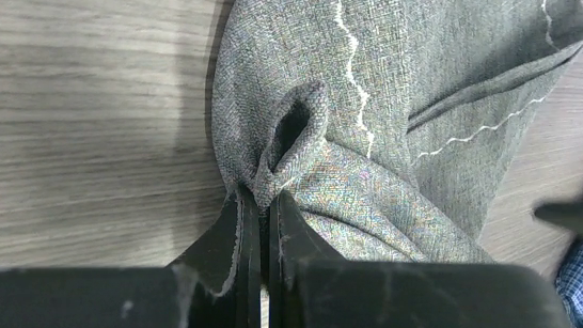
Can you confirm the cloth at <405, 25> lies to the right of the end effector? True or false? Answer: true
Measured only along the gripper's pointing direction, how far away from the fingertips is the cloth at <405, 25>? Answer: 67 millimeters
